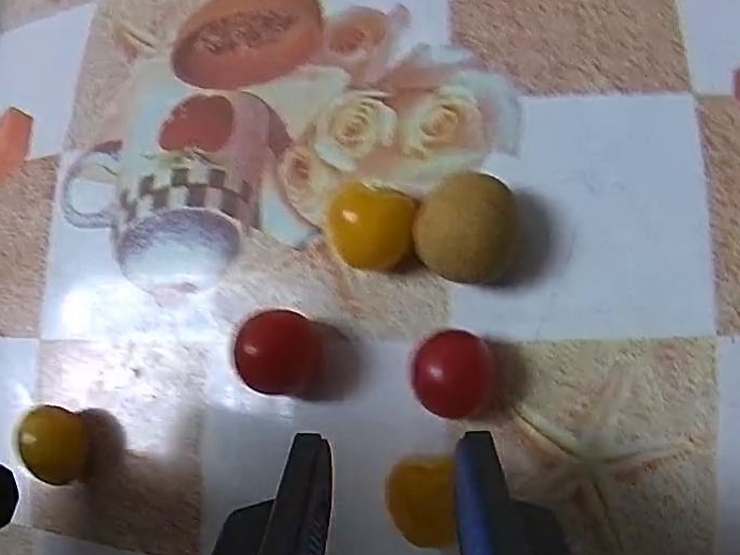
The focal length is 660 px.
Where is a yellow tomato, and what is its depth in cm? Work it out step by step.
Pixel: (371, 222)
Endpoints: (365, 270), (373, 185)
Apparent size = sqrt((373 - 365)^2 + (270 - 185)^2) = 85 px
True size ≈ 2.0 cm
Depth = focal length * true size / apparent size = 660 * 2.0 / 85 = 15.5 cm
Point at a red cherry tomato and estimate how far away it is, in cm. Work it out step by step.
Pixel: (455, 363)
Endpoints: (452, 329), (452, 418)
Apparent size = 418 - 329 = 89 px
True size ≈ 1.9 cm
Depth = focal length * true size / apparent size = 660 * 1.9 / 89 = 14.1 cm
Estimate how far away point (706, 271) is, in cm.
14.6
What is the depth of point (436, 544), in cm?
14.2
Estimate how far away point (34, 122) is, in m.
0.210
